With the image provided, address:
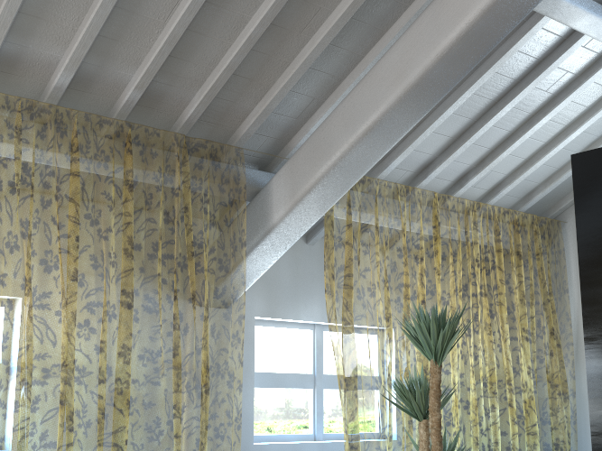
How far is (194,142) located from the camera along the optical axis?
418 inches

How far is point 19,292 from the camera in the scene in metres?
9.31

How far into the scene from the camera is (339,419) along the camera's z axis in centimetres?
661

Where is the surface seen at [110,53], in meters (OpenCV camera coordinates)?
(-1.04, -0.94, 4.29)

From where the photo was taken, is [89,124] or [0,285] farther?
[89,124]

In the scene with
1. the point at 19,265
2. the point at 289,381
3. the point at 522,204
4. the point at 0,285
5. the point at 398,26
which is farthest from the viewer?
the point at 19,265

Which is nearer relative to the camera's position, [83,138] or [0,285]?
[0,285]

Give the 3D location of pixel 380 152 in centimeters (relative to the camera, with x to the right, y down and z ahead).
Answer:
(47, -43, 479)

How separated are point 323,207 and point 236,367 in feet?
17.5

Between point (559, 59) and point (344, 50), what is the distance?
5.12 feet

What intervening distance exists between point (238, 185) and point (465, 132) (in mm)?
5149

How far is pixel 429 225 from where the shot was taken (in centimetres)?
1260

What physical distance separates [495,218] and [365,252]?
8.12 m

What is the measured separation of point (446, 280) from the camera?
42.5ft

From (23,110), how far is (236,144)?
18.1ft

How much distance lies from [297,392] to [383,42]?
292 cm

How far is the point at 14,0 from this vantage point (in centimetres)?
375

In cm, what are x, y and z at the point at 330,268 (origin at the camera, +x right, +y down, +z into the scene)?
(58, 85, 1596)

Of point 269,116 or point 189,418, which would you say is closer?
point 269,116

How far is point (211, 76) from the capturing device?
4.64 m

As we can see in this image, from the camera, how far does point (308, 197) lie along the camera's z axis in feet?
16.3

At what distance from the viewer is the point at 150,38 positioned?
4.28 metres

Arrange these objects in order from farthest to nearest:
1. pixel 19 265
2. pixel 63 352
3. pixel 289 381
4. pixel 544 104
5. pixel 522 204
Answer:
pixel 63 352, pixel 19 265, pixel 522 204, pixel 289 381, pixel 544 104
